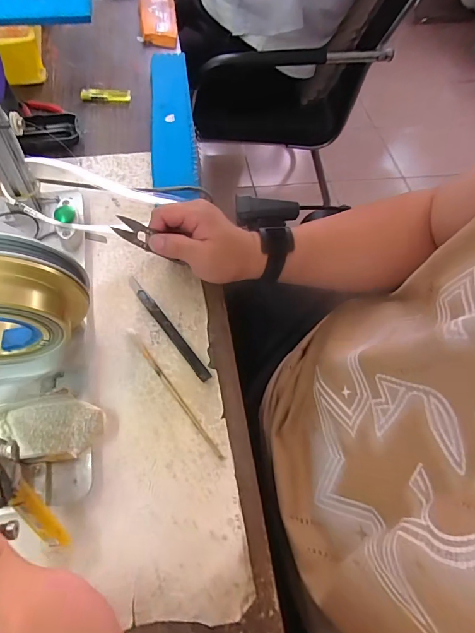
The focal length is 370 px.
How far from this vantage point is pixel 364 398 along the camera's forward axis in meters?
0.339

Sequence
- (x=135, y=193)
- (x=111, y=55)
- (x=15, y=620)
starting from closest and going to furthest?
(x=15, y=620) → (x=135, y=193) → (x=111, y=55)

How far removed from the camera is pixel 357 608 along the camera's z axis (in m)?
0.322

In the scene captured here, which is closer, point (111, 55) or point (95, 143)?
point (95, 143)

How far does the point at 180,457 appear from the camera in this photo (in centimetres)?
35.7

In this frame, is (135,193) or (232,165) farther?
(232,165)

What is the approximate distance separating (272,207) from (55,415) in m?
0.321

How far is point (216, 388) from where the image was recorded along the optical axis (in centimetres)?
38.7

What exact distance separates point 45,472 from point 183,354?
164 mm

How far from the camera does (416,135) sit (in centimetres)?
168.6

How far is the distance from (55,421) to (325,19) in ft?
3.090

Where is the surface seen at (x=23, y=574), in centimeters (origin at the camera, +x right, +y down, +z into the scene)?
(-10.0, 11.7, 16.8)

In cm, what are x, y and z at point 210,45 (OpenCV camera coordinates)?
(-6.6, -61.5, 78.5)

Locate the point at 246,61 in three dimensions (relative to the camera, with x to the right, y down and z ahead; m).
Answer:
(0.013, -0.544, 0.753)

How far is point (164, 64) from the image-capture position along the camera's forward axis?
566 millimetres

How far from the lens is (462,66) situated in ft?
5.654

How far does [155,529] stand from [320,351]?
237mm

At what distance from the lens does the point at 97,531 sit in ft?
1.046

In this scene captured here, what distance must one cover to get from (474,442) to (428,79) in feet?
6.376

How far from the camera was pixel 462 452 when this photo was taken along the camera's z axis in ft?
0.868

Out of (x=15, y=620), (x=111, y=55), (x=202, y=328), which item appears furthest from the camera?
(x=111, y=55)

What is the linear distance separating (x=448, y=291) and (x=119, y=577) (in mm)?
339
